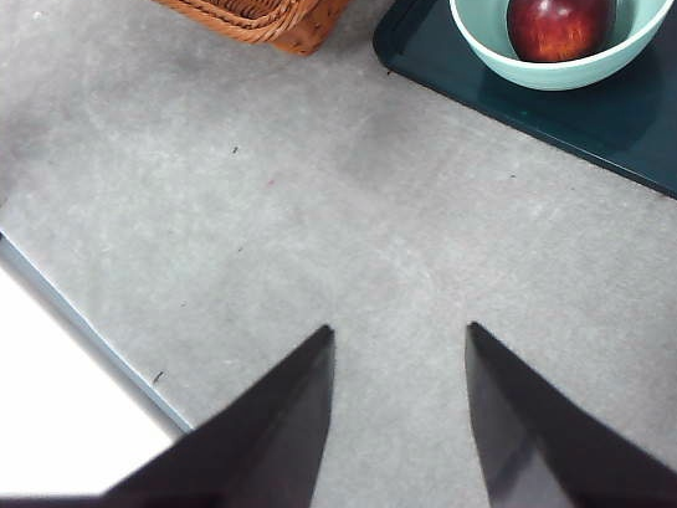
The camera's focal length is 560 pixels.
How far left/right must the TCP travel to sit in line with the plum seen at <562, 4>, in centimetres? Right: 8.5 centimetres
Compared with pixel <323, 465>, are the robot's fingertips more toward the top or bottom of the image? Top
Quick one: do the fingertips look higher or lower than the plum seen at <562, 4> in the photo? Lower
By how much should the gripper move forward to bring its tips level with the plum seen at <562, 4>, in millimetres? 208 millimetres
